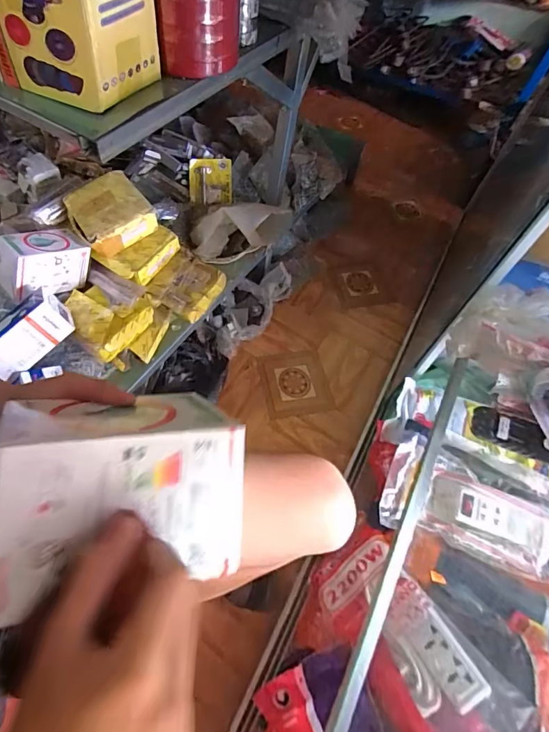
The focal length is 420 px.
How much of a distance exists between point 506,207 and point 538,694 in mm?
1015

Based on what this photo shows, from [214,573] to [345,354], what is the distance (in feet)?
2.961

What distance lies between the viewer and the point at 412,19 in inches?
59.41

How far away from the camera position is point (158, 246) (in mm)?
855

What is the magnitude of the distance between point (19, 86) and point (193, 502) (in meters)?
0.515

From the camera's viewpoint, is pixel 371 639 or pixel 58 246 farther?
pixel 58 246

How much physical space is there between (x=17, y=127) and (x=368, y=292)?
47.64 inches

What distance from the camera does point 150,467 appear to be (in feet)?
0.935

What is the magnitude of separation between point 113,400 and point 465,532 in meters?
0.646

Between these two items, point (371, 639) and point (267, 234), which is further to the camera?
point (267, 234)

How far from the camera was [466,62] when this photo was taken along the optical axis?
1.483m

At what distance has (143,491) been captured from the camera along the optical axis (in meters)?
0.285

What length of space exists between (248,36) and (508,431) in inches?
24.83

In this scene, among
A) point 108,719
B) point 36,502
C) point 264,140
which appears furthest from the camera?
point 264,140

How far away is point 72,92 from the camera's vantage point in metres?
0.394

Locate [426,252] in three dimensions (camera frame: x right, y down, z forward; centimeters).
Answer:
(52.5, -42.0, 152.0)

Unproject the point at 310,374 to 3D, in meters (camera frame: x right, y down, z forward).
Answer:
(0.082, 0.004, 1.127)

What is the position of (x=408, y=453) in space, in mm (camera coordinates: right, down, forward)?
(218, 131, 812)

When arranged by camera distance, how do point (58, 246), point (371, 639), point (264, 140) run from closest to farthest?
point (371, 639)
point (58, 246)
point (264, 140)

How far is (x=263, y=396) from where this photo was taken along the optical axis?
1.094 m

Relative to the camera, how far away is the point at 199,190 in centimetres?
97.4

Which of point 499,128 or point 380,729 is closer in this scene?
point 380,729

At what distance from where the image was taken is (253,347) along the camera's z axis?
1136 millimetres
